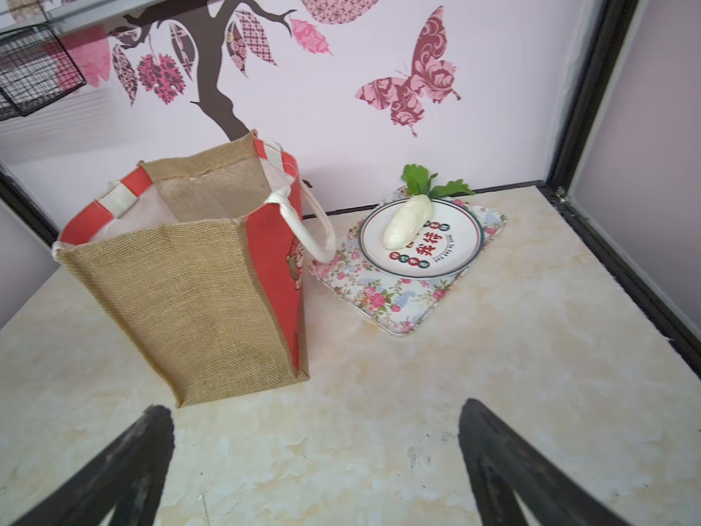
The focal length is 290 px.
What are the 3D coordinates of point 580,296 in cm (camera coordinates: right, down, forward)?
(30.7, 4.1, 44.2)

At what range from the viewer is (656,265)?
1.606 ft

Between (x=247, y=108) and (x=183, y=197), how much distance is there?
0.761ft

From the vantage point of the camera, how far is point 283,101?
54.8 cm

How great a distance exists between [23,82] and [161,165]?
0.38 meters

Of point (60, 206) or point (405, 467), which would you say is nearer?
point (405, 467)

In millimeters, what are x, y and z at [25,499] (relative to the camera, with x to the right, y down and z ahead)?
(-407, 277, 331)

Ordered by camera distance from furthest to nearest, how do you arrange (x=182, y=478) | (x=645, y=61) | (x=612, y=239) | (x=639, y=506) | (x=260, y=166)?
(x=612, y=239), (x=645, y=61), (x=260, y=166), (x=182, y=478), (x=639, y=506)

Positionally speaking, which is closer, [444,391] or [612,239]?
[444,391]

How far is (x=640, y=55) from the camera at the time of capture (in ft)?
1.57

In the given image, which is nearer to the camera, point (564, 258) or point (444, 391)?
point (444, 391)

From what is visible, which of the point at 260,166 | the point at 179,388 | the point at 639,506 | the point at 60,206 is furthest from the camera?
the point at 60,206

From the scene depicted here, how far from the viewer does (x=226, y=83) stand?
0.52 meters

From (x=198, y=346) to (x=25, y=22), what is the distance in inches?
22.87

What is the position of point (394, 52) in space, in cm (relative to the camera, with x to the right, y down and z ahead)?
(7.4, -34.3, 51.8)

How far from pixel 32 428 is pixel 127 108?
1.771 feet

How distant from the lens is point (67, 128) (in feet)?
1.79

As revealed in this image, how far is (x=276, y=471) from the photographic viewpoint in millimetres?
330

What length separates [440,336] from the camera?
42.3 centimetres

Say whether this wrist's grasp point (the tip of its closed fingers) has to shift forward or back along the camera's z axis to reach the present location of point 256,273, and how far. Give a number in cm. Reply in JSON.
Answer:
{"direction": "forward", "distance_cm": 17.8}

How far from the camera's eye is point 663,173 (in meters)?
0.47

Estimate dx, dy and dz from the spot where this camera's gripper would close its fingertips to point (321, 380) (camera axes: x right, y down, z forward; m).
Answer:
(-0.030, 0.098, 0.301)

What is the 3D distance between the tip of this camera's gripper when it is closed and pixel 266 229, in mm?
208

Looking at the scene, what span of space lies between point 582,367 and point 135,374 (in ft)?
2.00

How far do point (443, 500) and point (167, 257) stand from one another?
34.6 centimetres

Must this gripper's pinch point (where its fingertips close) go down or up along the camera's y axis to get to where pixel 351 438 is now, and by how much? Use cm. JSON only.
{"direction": "down", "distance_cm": 14.0}

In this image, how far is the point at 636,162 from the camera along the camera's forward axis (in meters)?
0.51
